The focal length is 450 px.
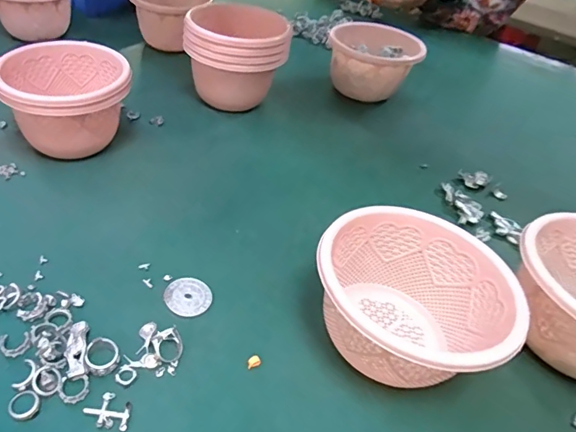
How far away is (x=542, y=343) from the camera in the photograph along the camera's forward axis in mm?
410

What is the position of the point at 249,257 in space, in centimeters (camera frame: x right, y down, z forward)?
(-4.2, 4.2, 46.2)

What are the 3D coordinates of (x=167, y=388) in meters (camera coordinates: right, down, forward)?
(-0.094, 0.133, 0.336)

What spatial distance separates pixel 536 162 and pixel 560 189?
0.065m

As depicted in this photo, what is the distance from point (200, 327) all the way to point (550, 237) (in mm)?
336

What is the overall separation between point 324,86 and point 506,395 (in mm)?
551

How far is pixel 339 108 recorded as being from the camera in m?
0.730

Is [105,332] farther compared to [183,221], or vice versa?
[183,221]

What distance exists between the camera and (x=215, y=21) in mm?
655

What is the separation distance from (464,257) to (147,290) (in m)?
0.280

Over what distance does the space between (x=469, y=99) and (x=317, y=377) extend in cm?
63.6

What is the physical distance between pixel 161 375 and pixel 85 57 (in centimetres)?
41.8

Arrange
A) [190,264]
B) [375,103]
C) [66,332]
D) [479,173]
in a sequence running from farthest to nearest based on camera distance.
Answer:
[375,103] → [479,173] → [190,264] → [66,332]

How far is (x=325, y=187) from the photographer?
56.8 centimetres

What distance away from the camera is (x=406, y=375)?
0.342 metres

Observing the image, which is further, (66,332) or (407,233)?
(407,233)

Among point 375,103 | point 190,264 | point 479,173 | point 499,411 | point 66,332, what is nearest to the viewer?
point 66,332

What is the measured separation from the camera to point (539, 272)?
0.394 m

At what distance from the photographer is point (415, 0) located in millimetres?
987

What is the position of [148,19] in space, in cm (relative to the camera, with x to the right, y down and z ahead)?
(-24.1, -33.8, 73.0)

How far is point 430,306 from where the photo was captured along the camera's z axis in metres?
0.437

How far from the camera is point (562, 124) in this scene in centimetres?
80.7

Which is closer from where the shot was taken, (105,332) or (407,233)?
(105,332)
